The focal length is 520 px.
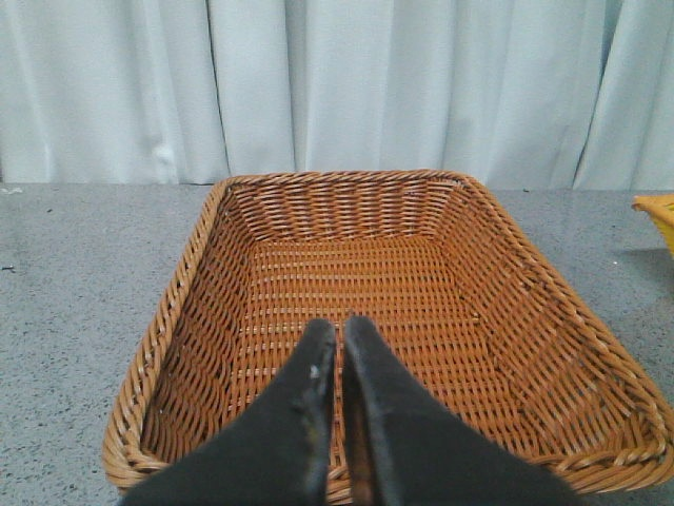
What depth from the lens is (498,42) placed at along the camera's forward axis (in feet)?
1.935

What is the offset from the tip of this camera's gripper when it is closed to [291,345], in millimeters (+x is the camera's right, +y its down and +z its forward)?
(-31, 44, 235)

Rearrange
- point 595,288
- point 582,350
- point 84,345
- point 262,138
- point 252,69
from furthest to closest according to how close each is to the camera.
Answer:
point 262,138 → point 252,69 → point 595,288 → point 84,345 → point 582,350

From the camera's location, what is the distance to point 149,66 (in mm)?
585

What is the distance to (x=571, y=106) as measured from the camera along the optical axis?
1.951ft

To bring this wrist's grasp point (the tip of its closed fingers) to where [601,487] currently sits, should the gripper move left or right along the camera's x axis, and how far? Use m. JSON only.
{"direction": "right", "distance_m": 0.100}

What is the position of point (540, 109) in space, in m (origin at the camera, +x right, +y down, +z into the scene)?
(0.230, -0.139, 0.592)

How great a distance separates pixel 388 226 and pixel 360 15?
23.5cm

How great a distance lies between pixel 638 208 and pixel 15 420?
1.607 feet

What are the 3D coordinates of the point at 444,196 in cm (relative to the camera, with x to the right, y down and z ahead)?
(10.1, -3.3, 49.0)

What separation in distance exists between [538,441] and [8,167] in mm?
668

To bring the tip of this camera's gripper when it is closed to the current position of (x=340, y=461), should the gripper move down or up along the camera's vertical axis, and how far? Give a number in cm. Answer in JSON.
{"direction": "down", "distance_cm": 8.1}

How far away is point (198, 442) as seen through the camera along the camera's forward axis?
0.266m

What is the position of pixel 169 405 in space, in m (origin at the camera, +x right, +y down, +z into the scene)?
(-0.083, 0.085, 0.256)

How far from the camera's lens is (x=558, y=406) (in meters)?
0.279

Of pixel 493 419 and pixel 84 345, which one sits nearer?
pixel 493 419

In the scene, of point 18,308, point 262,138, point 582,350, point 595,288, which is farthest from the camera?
point 262,138

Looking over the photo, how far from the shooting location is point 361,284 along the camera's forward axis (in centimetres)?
42.3

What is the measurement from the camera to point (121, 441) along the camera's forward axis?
0.211m

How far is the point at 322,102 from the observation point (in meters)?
0.604

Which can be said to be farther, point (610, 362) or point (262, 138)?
point (262, 138)

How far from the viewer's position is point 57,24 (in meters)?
0.568

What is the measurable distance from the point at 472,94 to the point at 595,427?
45.8 centimetres

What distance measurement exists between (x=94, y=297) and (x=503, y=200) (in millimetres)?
453

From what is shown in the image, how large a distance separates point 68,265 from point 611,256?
0.504 meters

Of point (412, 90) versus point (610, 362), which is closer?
point (610, 362)

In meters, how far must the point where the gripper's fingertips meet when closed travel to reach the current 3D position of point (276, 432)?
0.051
